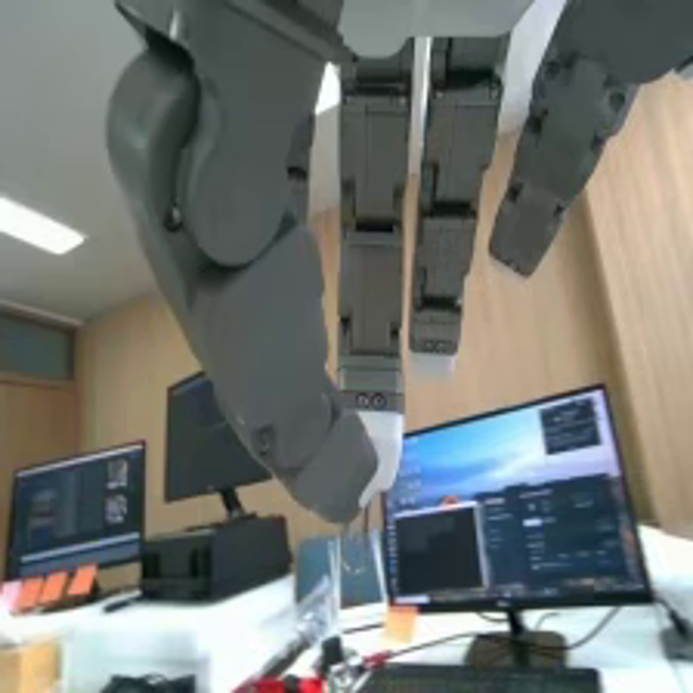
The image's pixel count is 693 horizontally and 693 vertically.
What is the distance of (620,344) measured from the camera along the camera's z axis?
2.199 meters

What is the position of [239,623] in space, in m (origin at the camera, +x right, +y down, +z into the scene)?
(-0.293, 0.552, 1.109)

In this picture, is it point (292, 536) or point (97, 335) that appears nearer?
point (292, 536)

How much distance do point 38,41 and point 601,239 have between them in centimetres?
299.8

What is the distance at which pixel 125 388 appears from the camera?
4.053m

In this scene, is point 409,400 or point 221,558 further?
point 409,400

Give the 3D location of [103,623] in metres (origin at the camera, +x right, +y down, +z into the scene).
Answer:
(-0.696, 0.590, 1.182)

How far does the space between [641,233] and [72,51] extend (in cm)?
302.2

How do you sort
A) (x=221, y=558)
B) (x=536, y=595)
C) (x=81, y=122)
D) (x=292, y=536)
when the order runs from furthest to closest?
(x=292, y=536), (x=81, y=122), (x=221, y=558), (x=536, y=595)

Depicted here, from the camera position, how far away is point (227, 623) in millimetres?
1072

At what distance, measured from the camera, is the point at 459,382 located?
2.738 meters

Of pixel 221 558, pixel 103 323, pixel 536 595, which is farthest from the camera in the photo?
pixel 103 323

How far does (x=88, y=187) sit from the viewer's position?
2.865 meters

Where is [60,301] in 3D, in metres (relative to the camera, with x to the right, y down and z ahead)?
(-2.762, -0.312, 3.994)

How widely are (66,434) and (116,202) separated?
2134 mm

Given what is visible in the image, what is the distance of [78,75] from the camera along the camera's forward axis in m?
2.222

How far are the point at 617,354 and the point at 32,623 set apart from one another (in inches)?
106.19

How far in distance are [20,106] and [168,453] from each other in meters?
1.912

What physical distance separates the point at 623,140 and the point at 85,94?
299.4cm

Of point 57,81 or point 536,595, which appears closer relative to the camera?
point 536,595

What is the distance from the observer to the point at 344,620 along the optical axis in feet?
4.310

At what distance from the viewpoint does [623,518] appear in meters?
0.818

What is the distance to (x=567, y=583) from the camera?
840 millimetres
